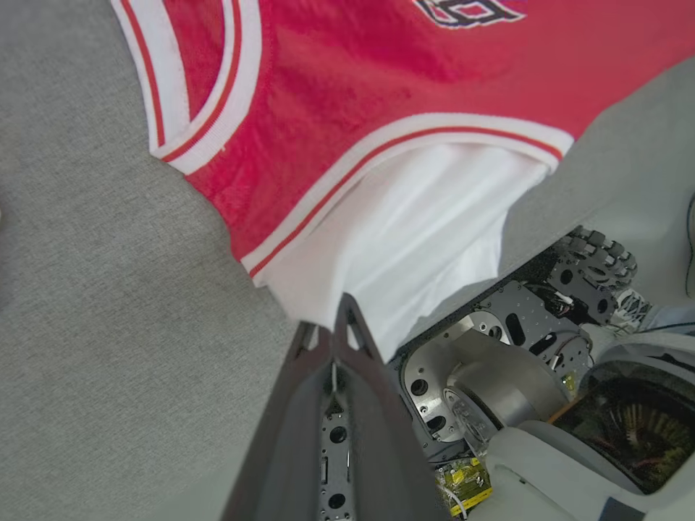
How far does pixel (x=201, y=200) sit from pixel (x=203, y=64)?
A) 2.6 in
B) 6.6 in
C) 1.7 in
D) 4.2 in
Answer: A)
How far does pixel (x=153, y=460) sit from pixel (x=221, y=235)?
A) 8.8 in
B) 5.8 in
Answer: B)
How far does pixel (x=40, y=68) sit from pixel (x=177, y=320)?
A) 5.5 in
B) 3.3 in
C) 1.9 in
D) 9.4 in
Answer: A)
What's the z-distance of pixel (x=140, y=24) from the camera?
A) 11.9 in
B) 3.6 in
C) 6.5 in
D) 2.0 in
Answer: C)
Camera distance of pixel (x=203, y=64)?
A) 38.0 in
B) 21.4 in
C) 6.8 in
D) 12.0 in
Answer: C)
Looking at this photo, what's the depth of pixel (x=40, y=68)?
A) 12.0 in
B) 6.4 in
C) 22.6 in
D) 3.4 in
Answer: B)
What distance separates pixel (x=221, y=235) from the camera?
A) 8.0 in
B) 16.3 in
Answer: A)
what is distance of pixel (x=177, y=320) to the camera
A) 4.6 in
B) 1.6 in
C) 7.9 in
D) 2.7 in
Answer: C)
